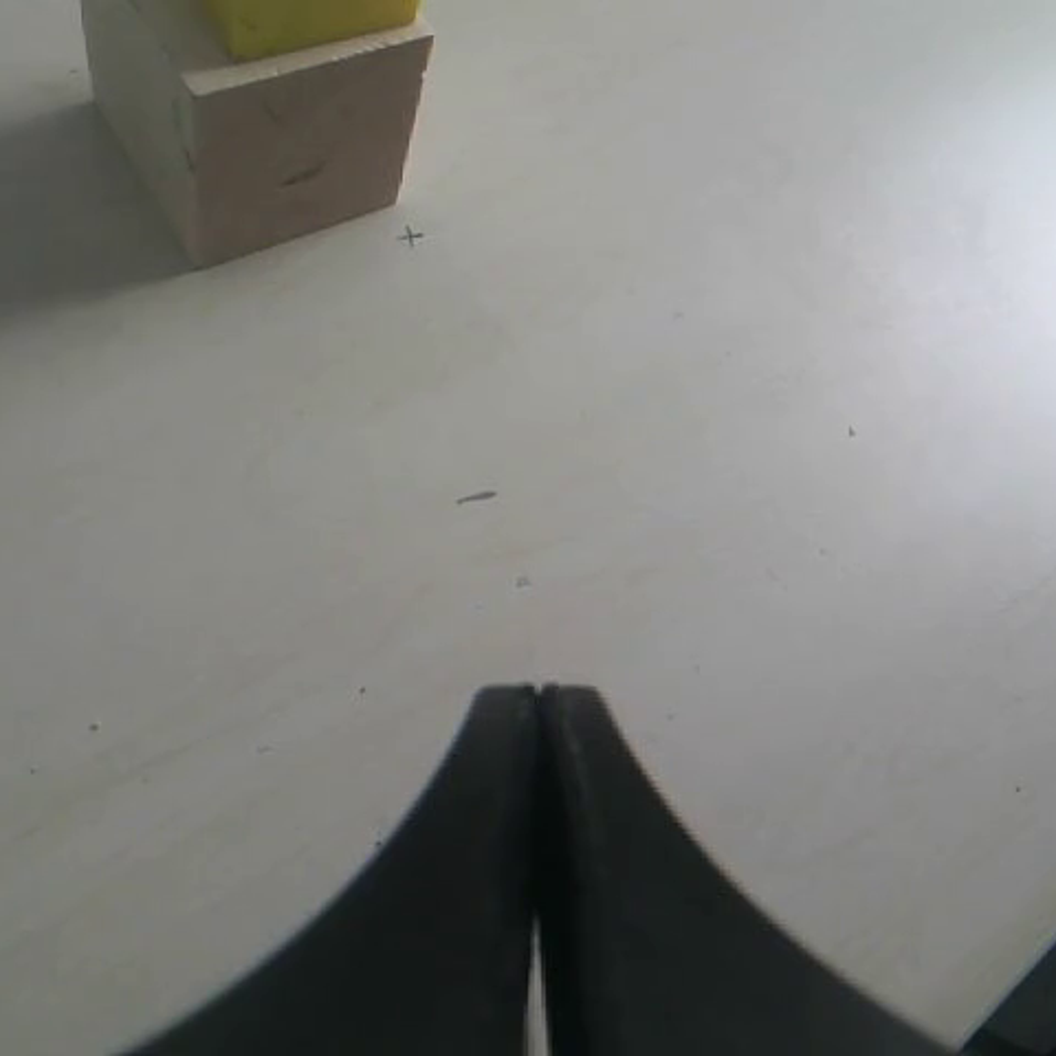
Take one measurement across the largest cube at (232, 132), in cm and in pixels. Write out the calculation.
Actual span: about 9.7 cm
Edge pixels: (117, 132), (410, 132)
Span in the image = 410 - 117 = 293 px
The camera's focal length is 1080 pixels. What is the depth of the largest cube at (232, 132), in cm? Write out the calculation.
Distance = focal length * actual span / span in the image = 1080 * 9.7 / 293 = 35.8 cm
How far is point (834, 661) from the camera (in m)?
0.359
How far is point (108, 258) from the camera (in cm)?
35.9
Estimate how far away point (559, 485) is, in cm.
36.3
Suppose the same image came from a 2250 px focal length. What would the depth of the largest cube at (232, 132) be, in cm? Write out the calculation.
Distance = focal length * actual span / span in the image = 2250 * 9.7 / 293 = 74.5 cm
